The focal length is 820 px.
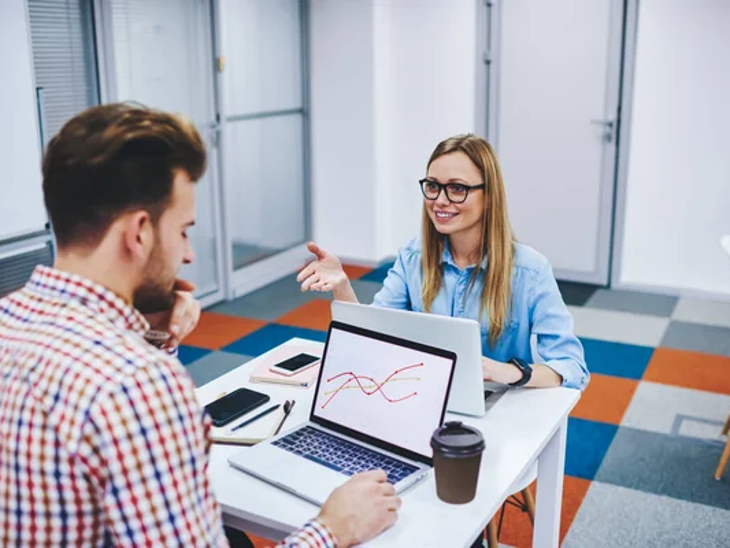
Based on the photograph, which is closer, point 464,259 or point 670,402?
point 464,259

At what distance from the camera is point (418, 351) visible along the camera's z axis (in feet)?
5.26

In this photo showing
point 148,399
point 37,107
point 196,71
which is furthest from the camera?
point 196,71

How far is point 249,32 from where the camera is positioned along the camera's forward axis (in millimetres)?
5195

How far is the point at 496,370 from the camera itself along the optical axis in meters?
1.88

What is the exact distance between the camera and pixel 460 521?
1.42 meters

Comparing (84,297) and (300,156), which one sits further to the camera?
(300,156)

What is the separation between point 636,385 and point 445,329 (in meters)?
2.44

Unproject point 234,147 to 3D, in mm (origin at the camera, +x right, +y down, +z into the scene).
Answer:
(-831, -809, 5202)

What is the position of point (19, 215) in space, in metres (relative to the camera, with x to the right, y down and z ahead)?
(-1.50, -0.25, 3.54)

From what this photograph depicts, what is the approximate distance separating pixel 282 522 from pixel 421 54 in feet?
15.4

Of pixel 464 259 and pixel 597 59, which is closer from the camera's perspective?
pixel 464 259

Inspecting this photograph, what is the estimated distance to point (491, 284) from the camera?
85.0 inches

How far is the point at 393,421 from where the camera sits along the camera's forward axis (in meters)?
1.62

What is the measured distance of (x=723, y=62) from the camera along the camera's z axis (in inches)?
190

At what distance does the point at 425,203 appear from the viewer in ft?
7.37

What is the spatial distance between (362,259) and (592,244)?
5.35ft

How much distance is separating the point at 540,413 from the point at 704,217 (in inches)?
145

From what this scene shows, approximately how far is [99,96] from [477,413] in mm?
3040

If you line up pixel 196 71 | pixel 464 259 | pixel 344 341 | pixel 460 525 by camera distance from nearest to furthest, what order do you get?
pixel 460 525, pixel 344 341, pixel 464 259, pixel 196 71

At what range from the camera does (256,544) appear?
2.59 metres

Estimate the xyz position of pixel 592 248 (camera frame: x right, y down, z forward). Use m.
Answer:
(1.52, -0.17, 5.44)

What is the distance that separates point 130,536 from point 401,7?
5147 millimetres
